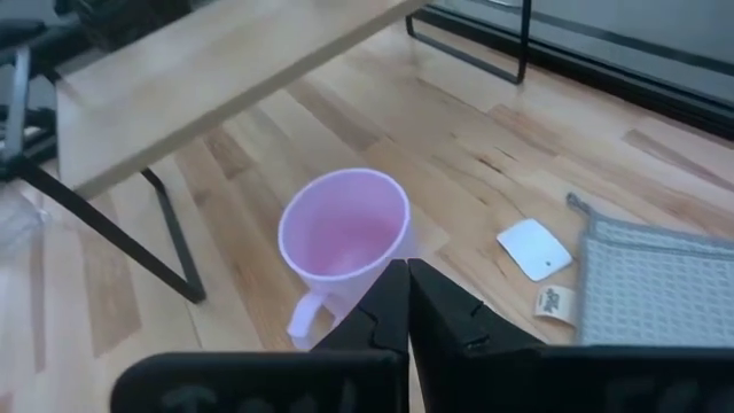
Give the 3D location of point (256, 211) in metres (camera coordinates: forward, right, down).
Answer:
(0.390, -0.117, 0.003)

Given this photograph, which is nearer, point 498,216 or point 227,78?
point 227,78

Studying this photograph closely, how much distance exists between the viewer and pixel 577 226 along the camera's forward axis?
0.29 metres

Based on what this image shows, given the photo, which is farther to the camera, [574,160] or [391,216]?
[574,160]

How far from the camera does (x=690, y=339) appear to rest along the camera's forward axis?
0.22m

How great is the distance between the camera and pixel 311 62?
267mm

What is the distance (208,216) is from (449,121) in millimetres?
282

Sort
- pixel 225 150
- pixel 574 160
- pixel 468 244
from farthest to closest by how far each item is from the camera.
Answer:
1. pixel 225 150
2. pixel 574 160
3. pixel 468 244

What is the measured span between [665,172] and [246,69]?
0.34 metres

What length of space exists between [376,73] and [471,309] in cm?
46.9

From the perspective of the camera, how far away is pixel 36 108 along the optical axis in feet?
1.76

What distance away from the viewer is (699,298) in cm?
23.5

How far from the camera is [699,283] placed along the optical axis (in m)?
0.24

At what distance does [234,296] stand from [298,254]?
0.12m

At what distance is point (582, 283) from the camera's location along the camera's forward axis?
0.26 metres

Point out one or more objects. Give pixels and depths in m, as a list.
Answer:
- cloth (654,286): 0.246 m
- small white tag (531,248): 0.289 m

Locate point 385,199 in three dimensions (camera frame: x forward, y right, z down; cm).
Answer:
(26.1, 1.3, -0.7)

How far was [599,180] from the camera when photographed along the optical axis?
31.3cm
